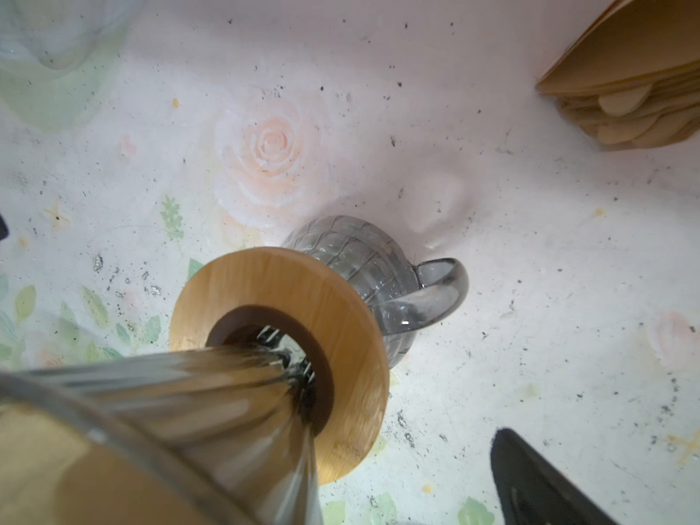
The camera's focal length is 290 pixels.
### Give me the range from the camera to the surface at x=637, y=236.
164 mm

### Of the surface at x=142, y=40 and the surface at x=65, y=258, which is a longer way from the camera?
the surface at x=65, y=258

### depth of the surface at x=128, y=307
295 mm

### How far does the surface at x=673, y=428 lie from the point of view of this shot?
173 mm

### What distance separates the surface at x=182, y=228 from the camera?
258 mm

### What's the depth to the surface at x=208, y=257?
256 mm

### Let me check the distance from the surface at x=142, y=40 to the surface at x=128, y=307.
216 mm

